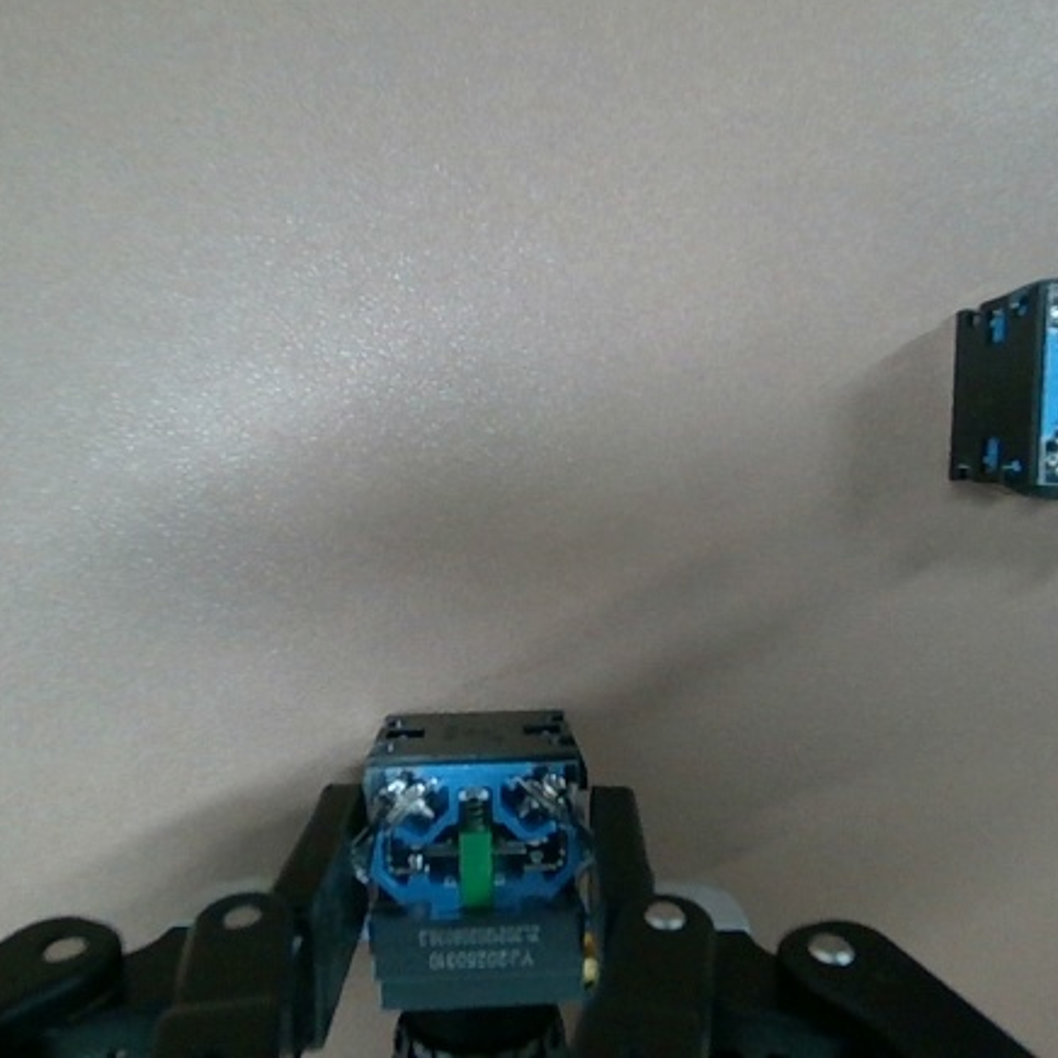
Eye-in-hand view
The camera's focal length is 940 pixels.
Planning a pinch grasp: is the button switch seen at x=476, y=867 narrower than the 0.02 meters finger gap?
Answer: no
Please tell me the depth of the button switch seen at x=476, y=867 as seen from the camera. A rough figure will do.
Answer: 0.14 meters
